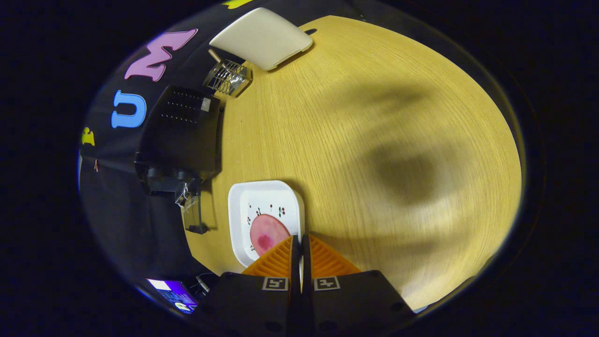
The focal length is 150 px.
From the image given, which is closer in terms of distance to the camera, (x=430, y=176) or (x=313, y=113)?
(x=430, y=176)

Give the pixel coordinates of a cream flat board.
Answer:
(262, 37)

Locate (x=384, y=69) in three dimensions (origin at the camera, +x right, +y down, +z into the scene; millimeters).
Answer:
(96, -141, 119)

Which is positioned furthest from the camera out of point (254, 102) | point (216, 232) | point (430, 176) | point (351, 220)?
point (216, 232)

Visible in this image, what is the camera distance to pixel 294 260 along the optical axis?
0.098 m

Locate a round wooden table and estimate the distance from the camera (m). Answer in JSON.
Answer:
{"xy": [374, 140], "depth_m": 0.131}

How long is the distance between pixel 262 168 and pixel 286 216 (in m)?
0.091

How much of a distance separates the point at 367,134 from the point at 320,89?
0.095m

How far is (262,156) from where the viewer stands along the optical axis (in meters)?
0.226

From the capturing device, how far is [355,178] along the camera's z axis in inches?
5.60

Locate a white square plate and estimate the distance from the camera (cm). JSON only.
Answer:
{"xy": [238, 206], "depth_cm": 23.3}

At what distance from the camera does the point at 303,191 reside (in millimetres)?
179

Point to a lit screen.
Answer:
(171, 292)

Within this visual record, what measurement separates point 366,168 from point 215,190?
34.3 cm

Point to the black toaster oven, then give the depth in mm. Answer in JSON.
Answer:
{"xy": [180, 131], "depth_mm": 230}

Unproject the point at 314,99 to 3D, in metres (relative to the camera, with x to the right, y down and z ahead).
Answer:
(0.014, -0.109, 0.172)

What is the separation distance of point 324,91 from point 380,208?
0.166 m

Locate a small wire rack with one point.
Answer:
(227, 77)

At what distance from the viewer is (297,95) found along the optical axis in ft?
0.619

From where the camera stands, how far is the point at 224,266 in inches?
12.35

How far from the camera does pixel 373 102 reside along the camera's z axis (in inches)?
5.14

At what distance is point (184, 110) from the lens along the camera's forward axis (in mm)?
242

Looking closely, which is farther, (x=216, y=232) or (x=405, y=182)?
(x=216, y=232)
